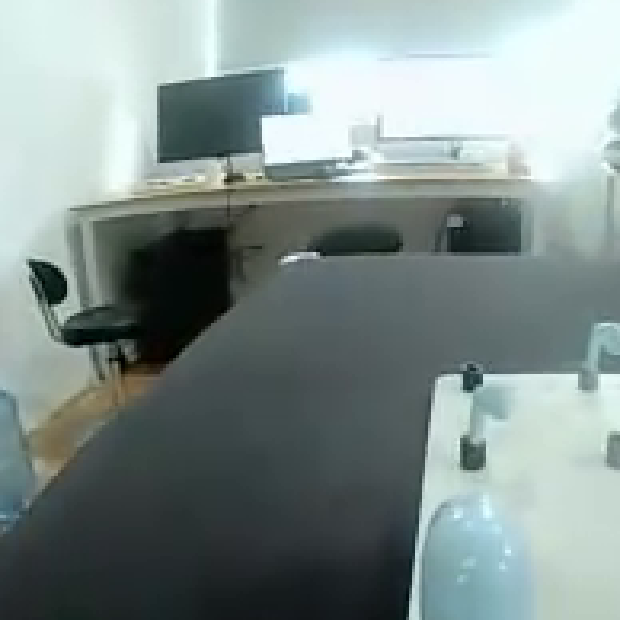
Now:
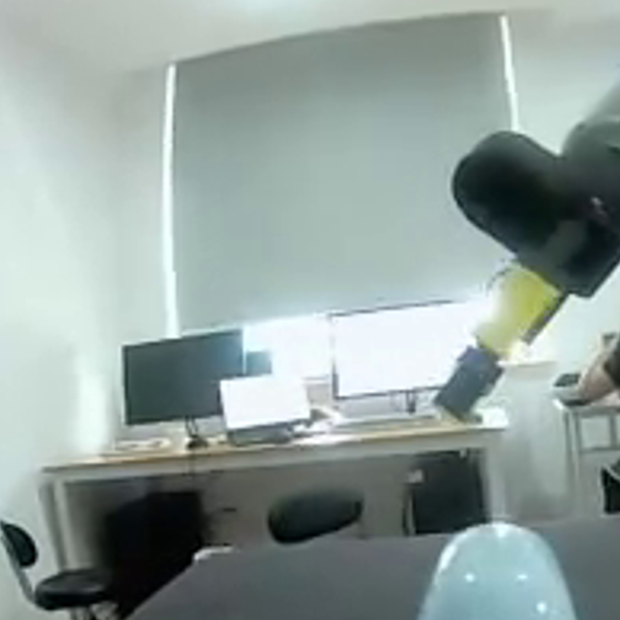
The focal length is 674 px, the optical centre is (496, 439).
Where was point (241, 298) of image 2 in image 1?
[286, 39]
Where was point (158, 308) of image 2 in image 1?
[197, 49]
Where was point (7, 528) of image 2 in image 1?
[36, 266]
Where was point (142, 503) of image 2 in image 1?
[168, 240]
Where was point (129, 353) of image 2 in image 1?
[164, 92]
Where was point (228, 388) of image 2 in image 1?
[268, 125]
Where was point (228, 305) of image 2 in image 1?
[273, 45]
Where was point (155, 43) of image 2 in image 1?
out of view
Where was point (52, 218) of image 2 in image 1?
out of view
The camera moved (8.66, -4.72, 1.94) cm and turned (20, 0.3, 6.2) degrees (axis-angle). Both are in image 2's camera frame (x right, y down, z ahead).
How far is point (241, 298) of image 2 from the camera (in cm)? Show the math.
Match in image 1: (286, 39)
Lens distortion: too large to triangulate
Depth by eye ≈ 257.0 cm
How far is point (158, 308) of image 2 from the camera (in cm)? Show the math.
Match in image 1: (197, 49)
Lens distortion: too large to triangulate
Depth by eye ≈ 258.0 cm
